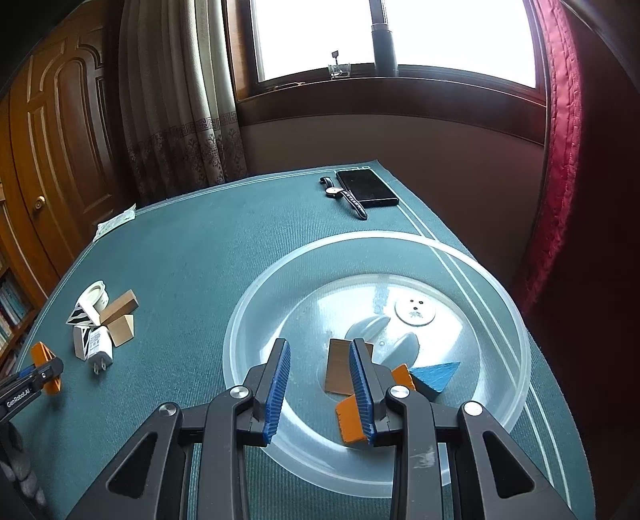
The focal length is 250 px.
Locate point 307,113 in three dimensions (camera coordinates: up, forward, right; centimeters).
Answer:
(53.2, 64.7, -4.5)

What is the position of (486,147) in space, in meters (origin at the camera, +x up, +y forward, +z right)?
(0.346, 0.457, 0.421)

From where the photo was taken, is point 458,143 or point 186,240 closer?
point 186,240

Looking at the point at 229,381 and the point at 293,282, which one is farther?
the point at 293,282

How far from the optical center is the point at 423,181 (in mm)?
611

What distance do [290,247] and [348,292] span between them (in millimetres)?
104

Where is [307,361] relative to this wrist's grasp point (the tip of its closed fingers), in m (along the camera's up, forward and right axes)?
(-0.024, 0.052, -0.012)

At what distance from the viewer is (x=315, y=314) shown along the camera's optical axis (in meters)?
0.22

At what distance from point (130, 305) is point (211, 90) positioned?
84.7 centimetres

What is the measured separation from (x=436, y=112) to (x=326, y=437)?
0.70 m

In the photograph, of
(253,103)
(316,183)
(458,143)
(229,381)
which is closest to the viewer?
(229,381)

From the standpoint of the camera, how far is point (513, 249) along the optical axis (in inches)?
22.06

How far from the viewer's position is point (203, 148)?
76.2 centimetres

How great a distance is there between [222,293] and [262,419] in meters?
0.20

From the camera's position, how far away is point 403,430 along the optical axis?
61 millimetres

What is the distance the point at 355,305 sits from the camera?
0.22 metres

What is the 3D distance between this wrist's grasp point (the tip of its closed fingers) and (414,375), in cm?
5.7

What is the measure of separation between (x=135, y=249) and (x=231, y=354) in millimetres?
363

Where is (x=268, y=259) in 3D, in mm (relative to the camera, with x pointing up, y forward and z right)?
(27, 285, -63)

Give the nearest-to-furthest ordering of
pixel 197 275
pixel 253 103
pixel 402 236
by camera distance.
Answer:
1. pixel 402 236
2. pixel 197 275
3. pixel 253 103

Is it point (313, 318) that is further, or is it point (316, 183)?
point (316, 183)

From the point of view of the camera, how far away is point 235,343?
0.528 ft

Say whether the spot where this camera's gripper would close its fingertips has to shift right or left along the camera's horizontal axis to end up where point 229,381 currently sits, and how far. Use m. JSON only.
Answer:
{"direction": "left", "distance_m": 0.058}

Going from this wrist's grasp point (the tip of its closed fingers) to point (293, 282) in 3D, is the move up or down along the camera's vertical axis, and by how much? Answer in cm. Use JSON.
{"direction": "up", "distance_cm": 3.6}

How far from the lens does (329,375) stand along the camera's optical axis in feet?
0.53

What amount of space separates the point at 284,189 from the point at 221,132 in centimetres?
58.7

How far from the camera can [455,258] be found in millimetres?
209
